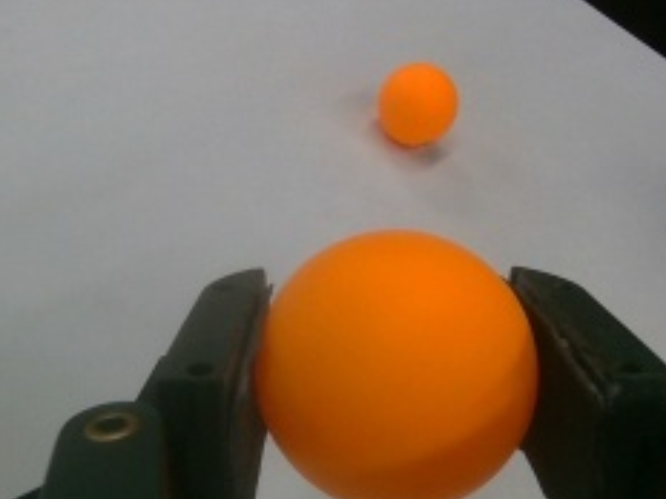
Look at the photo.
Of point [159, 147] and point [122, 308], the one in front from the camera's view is point [122, 308].
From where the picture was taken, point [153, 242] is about 238 millimeters away.
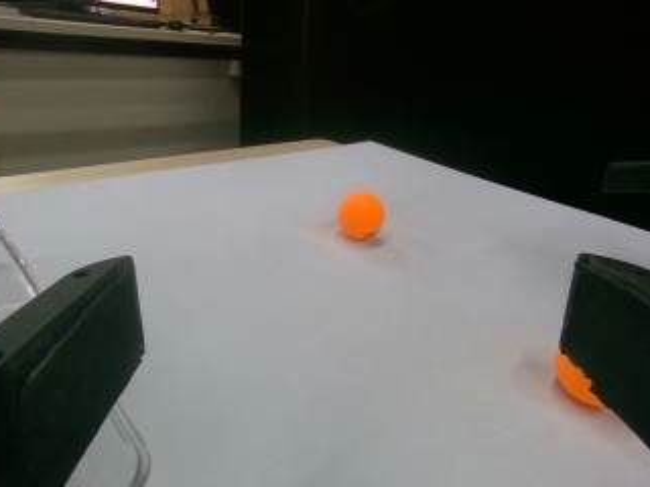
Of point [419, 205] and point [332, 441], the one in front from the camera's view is point [332, 441].
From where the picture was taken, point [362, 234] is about 372 millimeters away.
